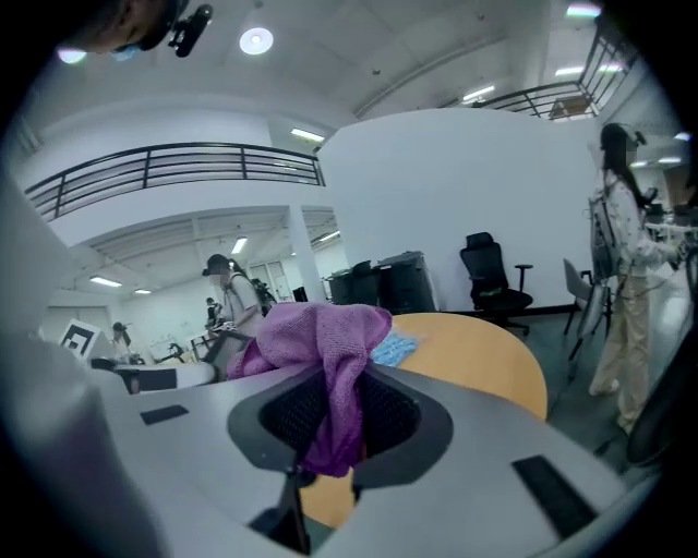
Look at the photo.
Estimate the true distance between the surface at (x=366, y=215) and the surface at (x=400, y=290). Answer in metres.

1.48 m

Order the surface at (x=206, y=221) and the surface at (x=400, y=290) by distance to the camera: which is closest?

the surface at (x=400, y=290)

Assess if the surface at (x=264, y=220) is at a larger distance from the camera than the surface at (x=331, y=335). True or false?

true

If you measured straight from the surface at (x=206, y=221) to the surface at (x=264, y=220) with a ruler, what would you get (metres)?

1.16 m

How far off is the surface at (x=331, y=335) from the surface at (x=360, y=410) (metres)?

0.05 m

